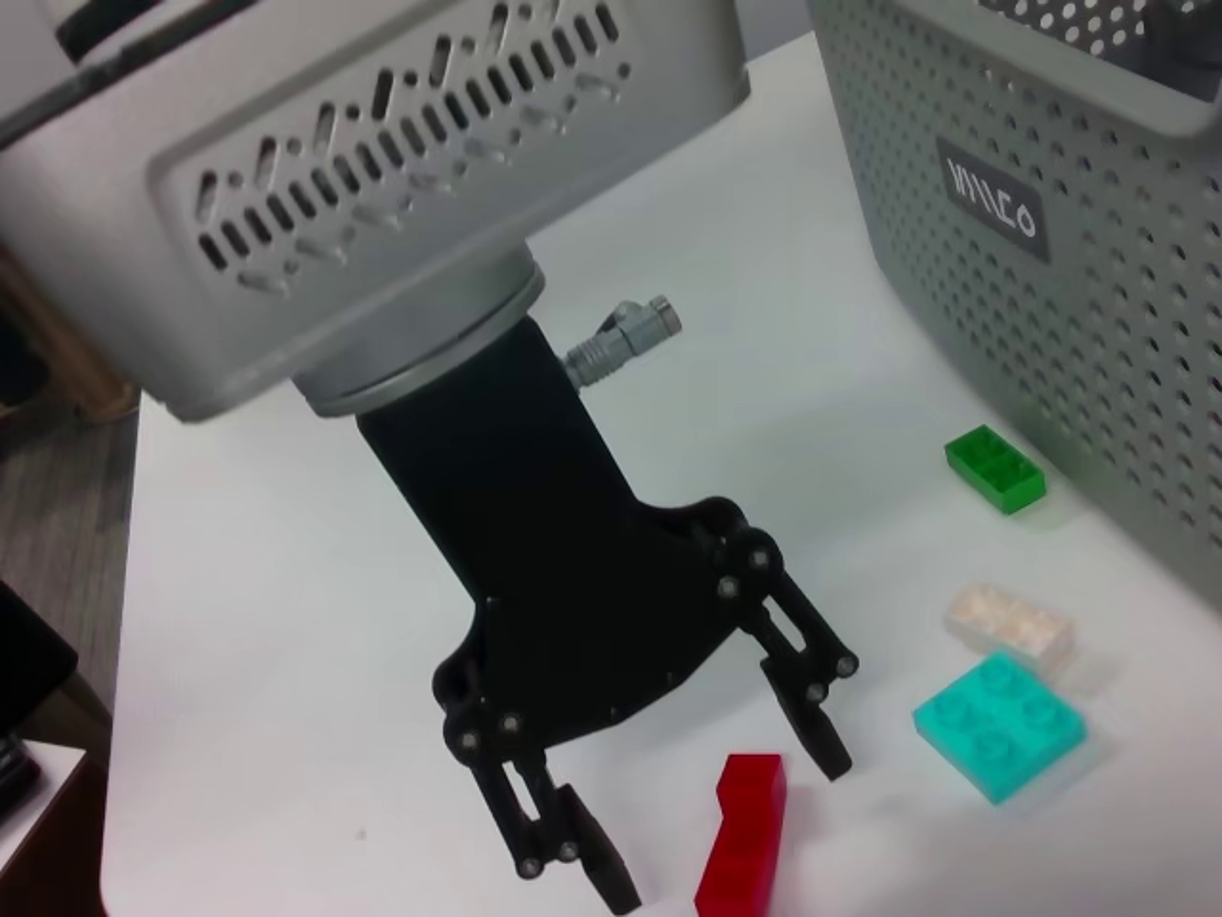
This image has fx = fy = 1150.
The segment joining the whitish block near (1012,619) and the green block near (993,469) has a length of 0.06 m.
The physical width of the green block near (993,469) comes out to 0.02 m.
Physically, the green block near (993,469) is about 0.03 m in length.
